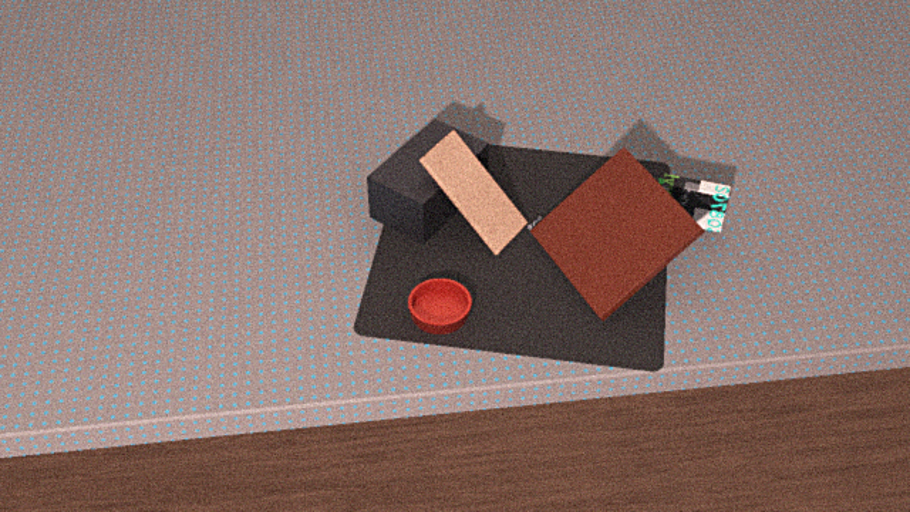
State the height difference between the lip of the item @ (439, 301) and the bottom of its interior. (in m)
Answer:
0.011 m
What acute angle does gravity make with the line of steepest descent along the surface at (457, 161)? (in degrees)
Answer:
50 degrees
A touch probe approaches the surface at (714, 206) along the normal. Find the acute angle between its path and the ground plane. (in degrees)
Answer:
0 degrees
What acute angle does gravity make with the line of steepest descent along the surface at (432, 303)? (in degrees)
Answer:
90 degrees
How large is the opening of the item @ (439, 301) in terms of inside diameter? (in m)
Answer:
0.047 m
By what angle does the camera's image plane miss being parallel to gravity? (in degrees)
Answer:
45 degrees
